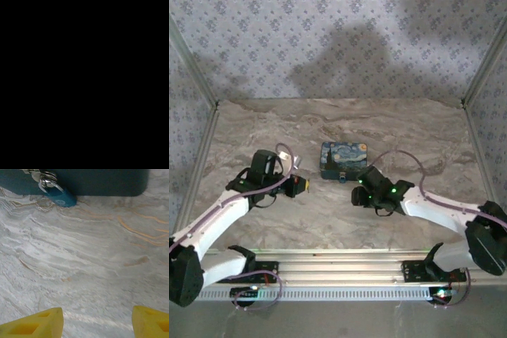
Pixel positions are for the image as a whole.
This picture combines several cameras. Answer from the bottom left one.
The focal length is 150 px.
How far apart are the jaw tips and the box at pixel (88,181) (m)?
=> 0.107 m
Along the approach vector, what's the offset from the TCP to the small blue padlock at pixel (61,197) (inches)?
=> 3.4 in
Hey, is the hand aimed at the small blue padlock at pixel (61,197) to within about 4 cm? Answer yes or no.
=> no
